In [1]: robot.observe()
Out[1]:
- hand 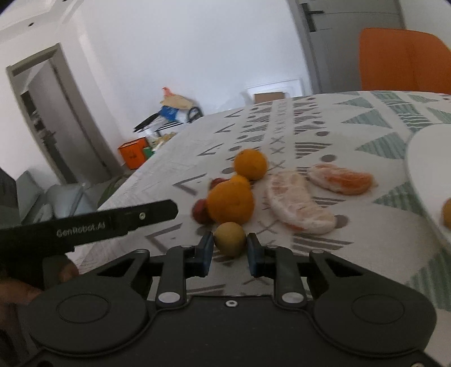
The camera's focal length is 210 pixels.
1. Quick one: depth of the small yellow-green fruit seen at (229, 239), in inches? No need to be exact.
5 inches
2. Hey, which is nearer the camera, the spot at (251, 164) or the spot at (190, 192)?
the spot at (251, 164)
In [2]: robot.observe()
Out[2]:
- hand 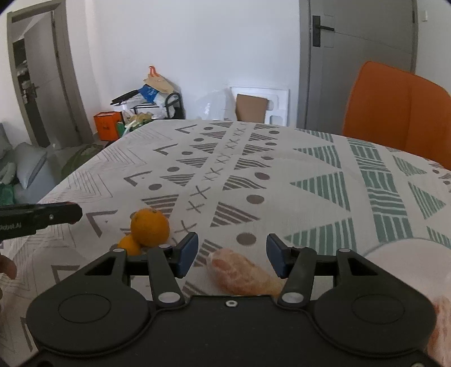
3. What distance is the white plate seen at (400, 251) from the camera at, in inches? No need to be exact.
5 inches
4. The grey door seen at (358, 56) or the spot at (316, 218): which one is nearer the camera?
the spot at (316, 218)
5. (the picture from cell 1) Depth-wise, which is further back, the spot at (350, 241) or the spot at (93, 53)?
the spot at (93, 53)
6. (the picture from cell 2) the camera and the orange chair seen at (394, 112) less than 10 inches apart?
no
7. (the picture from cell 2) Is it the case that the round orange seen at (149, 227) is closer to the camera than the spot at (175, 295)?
no
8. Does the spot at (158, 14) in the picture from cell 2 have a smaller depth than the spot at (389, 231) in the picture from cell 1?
no
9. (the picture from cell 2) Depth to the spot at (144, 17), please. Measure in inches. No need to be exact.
52 inches
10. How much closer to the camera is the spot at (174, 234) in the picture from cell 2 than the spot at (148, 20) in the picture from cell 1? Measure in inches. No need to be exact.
46 inches
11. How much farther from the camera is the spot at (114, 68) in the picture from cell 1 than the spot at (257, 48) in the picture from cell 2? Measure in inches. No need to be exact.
19 inches
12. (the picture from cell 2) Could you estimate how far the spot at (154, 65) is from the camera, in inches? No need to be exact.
63 inches
